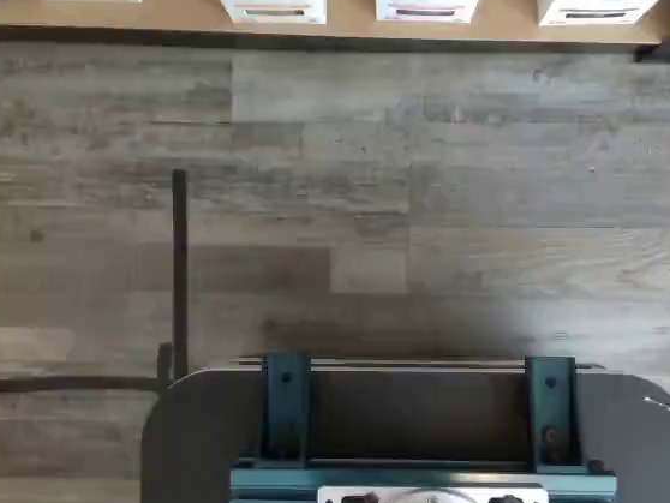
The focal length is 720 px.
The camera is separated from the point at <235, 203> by 100.8 cm.
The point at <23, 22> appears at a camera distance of 96.3 cm.
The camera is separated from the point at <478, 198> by 98.4 cm.
